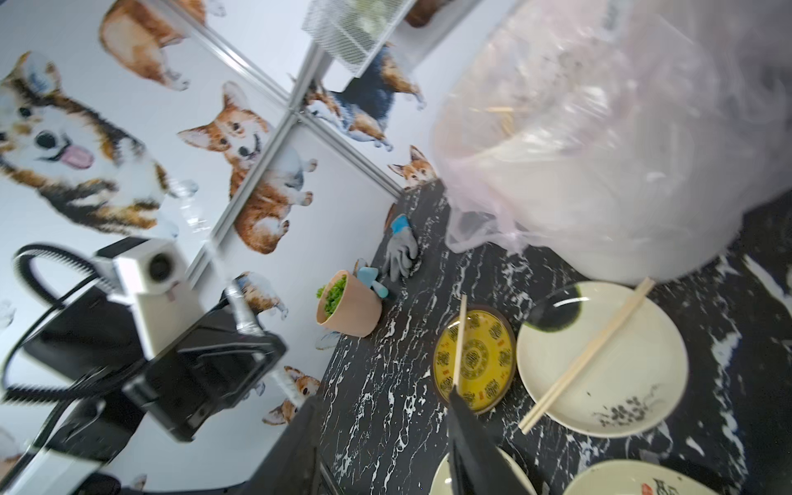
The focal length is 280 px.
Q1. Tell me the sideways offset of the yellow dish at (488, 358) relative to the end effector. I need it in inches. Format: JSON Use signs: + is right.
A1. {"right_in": 5.6}

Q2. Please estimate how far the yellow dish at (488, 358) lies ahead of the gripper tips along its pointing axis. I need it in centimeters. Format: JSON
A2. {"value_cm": 23.3}

